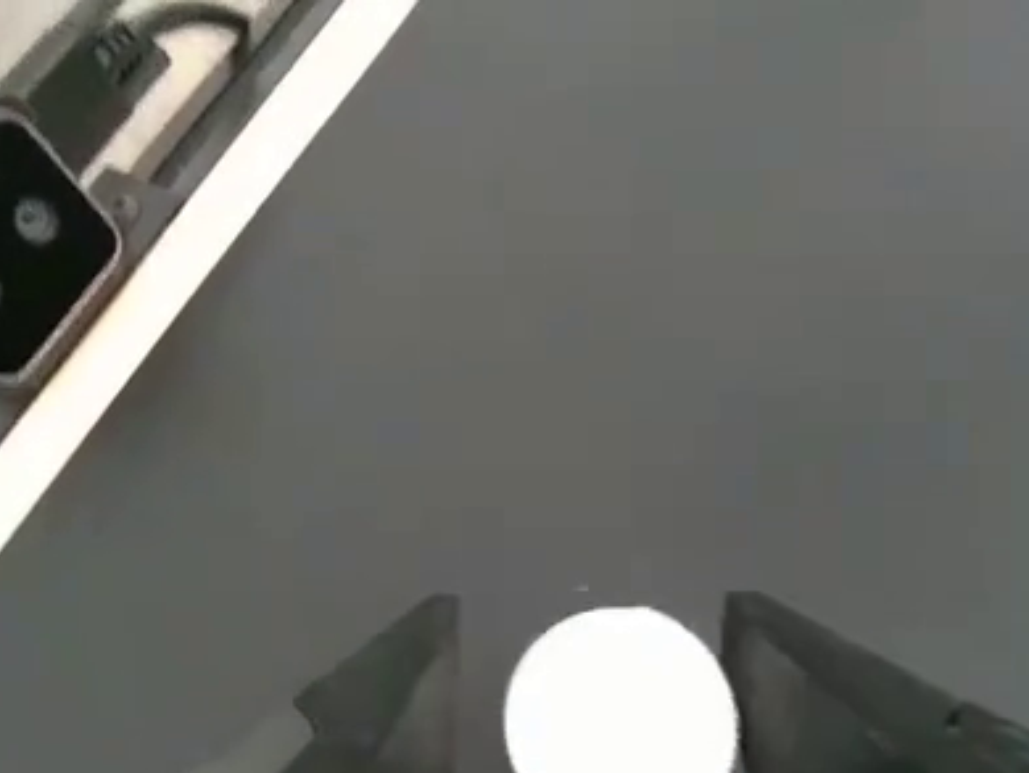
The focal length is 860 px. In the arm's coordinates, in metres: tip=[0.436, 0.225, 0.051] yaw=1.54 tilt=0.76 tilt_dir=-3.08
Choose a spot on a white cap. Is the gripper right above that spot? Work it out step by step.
White cap: pixel (621, 726)
Going straight down, the gripper lands at: (590, 626)
Gap right in the picture ≈ 0.003 m
Gap up in the picture ≈ -0.013 m
Picture right, in the arm's axes = (cos(yaw), sin(yaw)) = (cos(1.54), sin(1.54)) = (0.031, 1.000)
Picture up, in the arm's axes = (-sin(yaw), cos(yaw)) = (-1.000, 0.031)
Move = gap right × picture right + gap up × picture up = 0.003 × (0.031, 1.000) + (-0.013) × (-1.000, 0.031) = (0.013, 0.003) m
Target = tip + move = (0.436, 0.225) + (0.013, 0.003) = (0.449, 0.228) m
Distance to move = √(0.013² + 0.003²) = 0.013 m
Lined up (within 0.02 m)? 0.013 < 0.02, so yes
